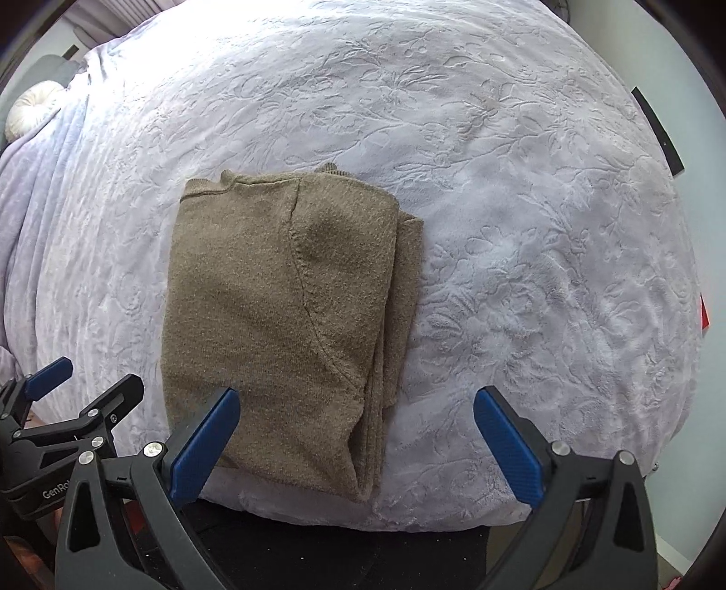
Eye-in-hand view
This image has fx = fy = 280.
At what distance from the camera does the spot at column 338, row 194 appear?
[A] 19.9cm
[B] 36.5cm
[A] 19.9cm
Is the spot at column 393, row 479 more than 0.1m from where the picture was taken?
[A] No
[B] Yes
[B] Yes
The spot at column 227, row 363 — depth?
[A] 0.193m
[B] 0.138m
[A] 0.193m
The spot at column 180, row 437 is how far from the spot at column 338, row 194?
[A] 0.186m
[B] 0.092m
[A] 0.186m
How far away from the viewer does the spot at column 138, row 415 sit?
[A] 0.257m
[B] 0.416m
[A] 0.257m
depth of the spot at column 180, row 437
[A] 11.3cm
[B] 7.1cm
[B] 7.1cm
